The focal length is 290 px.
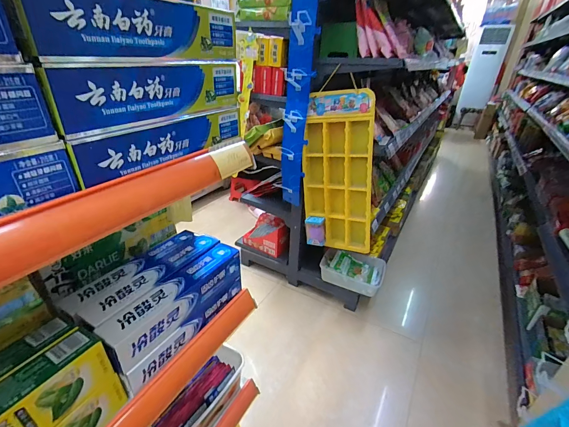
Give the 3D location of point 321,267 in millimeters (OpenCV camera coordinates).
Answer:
(206, 300, 1613)

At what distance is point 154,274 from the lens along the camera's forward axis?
0.447 metres

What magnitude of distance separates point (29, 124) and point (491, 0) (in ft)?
5.016

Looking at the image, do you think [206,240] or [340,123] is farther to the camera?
[340,123]

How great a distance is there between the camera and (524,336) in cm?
95.0

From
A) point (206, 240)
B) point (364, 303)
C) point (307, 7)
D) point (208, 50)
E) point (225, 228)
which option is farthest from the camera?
point (225, 228)

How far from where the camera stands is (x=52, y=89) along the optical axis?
215mm

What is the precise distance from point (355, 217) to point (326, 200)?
146 millimetres

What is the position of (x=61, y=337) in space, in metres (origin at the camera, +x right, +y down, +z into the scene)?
(-0.260, 0.145, 0.340)

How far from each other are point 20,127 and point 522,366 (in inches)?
49.61

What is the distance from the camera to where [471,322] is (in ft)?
4.397

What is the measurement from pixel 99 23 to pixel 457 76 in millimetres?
2074

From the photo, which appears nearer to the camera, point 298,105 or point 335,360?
point 298,105

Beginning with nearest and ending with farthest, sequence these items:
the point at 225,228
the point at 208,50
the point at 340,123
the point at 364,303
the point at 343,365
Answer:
the point at 208,50 < the point at 340,123 < the point at 343,365 < the point at 364,303 < the point at 225,228

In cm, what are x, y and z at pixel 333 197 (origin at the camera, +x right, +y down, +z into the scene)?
(21.4, -7.1, 127.1)

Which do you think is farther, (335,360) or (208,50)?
(335,360)

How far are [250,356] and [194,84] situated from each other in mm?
1333

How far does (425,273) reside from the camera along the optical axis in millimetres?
2127

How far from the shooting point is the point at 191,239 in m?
0.535

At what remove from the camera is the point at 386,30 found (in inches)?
30.72

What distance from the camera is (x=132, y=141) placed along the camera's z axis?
27.9 centimetres

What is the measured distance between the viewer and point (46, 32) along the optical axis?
0.203 m

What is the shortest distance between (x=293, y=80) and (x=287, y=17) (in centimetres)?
18.4
